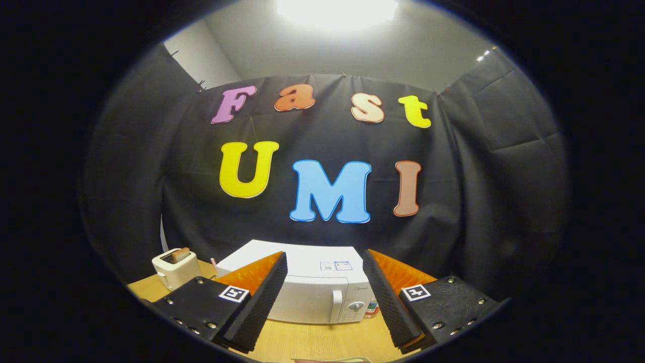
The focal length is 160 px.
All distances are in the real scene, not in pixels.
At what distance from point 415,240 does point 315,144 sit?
0.714 metres

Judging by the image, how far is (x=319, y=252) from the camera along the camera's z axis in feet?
1.756

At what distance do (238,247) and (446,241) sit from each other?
1049mm

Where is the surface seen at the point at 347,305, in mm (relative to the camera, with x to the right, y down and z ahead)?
(51, 340, 313)

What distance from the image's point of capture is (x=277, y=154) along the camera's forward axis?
2.367 ft

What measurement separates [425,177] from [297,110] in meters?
0.764

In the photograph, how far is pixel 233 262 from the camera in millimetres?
366

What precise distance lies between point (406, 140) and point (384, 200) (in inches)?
14.86

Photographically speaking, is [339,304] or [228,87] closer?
[339,304]

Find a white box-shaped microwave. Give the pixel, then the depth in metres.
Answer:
(302, 290), 0.315 metres

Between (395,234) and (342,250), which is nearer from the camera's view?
(342,250)

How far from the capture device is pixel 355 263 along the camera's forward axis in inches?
17.14

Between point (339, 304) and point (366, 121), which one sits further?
point (366, 121)

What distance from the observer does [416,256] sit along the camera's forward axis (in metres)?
0.676

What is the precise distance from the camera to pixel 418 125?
764 millimetres

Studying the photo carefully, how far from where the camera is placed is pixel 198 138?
0.699m

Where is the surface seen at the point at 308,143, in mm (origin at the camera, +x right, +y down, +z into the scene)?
(-85, -232, 729)

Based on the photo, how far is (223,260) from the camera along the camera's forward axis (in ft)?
1.184

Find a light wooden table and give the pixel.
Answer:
[322,340]
